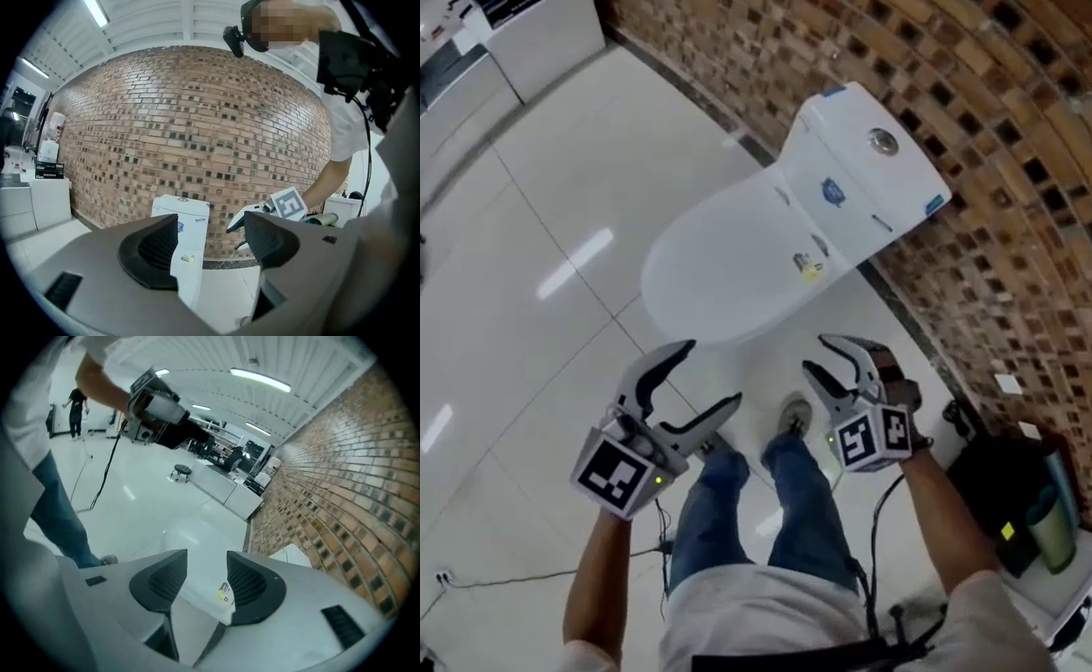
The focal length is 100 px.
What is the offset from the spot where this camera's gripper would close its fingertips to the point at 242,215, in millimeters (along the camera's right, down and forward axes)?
(76, 86, 135)

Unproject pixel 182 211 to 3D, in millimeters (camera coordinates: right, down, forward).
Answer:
(-159, 260, 504)

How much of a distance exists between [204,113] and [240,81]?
565mm

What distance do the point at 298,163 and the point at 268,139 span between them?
0.440 metres

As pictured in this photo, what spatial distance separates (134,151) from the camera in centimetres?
68.2

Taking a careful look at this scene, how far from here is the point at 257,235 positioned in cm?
6.6

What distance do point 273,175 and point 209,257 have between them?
0.914m

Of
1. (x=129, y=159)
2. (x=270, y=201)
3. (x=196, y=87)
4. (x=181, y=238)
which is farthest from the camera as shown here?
(x=196, y=87)

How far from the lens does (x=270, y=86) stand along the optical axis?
0.863 m

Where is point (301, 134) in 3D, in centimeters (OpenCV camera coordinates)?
(102.4, -34.4, 86.0)

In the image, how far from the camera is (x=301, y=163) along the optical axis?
83.0 cm

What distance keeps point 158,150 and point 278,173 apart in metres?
1.032

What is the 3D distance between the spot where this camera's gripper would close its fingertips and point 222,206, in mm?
676

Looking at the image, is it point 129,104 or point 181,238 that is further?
point 129,104

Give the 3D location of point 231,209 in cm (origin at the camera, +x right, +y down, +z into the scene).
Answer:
(15.5, 35.5, 72.9)

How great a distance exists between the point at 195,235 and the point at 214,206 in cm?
27.0

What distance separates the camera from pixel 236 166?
0.754 meters

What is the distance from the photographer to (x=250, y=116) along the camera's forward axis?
79.9cm

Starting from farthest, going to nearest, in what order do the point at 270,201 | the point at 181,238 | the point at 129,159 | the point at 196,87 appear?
1. the point at 196,87
2. the point at 129,159
3. the point at 181,238
4. the point at 270,201

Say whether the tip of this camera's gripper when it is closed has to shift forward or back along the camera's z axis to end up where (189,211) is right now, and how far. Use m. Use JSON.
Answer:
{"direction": "forward", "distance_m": 0.397}

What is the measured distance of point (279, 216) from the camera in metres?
0.177

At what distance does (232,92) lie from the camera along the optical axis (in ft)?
2.627

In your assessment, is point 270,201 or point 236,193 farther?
point 236,193

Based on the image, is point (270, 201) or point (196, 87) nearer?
point (270, 201)

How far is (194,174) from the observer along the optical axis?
0.719m

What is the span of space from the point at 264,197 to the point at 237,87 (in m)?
1.069

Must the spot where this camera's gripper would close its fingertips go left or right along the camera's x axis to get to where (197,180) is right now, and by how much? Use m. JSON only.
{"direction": "left", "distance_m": 0.109}
